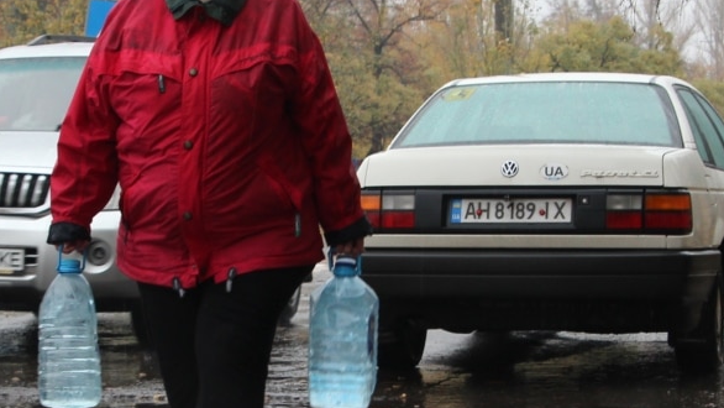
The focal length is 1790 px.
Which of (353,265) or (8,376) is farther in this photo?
(8,376)

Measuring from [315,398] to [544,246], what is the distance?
188 cm

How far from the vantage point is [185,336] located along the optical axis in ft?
17.6

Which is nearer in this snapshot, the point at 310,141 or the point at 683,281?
the point at 310,141

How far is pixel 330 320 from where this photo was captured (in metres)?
7.13

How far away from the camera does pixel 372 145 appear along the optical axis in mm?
60892

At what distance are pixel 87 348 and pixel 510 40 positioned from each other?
2788 centimetres

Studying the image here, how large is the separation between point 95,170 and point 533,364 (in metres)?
5.55

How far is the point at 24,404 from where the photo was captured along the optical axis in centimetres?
865

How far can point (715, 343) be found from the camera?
9760mm

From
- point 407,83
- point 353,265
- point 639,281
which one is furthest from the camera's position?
point 407,83

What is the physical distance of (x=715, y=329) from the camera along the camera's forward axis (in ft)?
31.7

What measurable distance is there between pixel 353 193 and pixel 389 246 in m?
3.66

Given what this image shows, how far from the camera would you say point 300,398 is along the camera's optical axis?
29.4 feet

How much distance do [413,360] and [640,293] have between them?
1739 mm

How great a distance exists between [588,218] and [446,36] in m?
30.2

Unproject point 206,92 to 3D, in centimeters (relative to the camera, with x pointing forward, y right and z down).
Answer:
(512, -45, -32)

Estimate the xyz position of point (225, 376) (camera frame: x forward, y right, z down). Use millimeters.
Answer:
(5168, -396, 501)

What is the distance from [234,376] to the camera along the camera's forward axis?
5173 mm

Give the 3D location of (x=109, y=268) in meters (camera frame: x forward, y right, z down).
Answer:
(10.62, -1.51, 0.39)

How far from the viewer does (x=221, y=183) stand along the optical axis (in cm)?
514

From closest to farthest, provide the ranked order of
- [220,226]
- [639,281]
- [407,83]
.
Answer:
[220,226] → [639,281] → [407,83]
